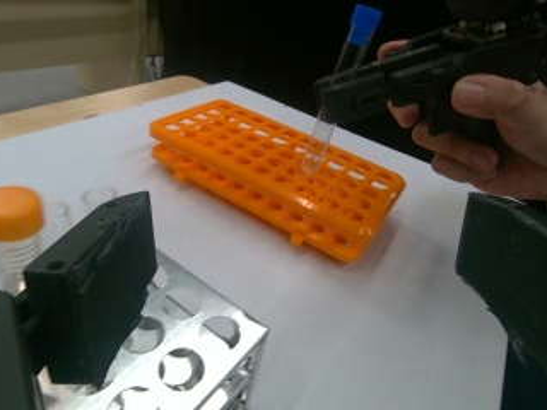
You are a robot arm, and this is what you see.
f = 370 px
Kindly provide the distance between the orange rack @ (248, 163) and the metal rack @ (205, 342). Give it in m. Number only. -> 0.214
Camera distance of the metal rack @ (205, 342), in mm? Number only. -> 161
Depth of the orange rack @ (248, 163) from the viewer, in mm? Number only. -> 350
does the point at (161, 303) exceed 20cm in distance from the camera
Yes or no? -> No.
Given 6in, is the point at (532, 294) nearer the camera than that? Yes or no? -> Yes.
